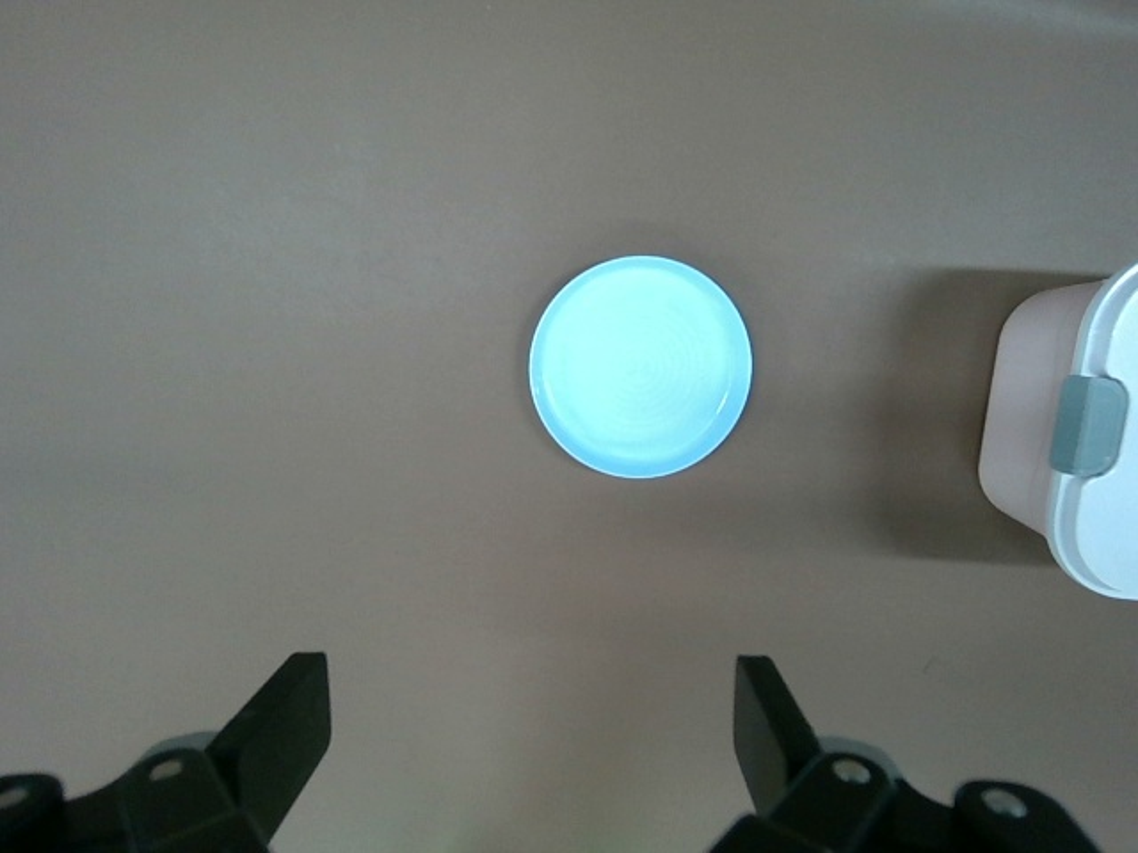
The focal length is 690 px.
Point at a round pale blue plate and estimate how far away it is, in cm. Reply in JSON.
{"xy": [642, 345], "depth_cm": 58.8}
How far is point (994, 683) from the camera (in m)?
0.643
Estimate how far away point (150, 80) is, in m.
0.557
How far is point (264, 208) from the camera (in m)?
0.573
